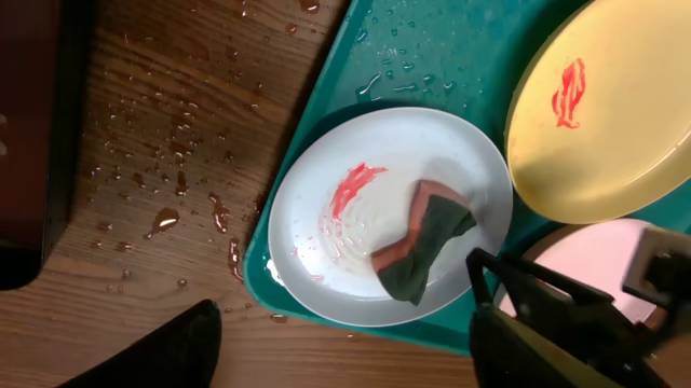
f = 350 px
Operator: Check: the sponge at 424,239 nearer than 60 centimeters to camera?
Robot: yep
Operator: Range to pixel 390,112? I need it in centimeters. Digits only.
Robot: 23.2
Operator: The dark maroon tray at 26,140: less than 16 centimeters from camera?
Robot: nope
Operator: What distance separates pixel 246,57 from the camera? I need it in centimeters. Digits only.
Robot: 21.4
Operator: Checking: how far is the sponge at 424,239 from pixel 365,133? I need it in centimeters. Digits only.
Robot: 9.1
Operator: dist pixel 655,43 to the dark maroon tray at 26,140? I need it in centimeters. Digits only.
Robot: 41.5
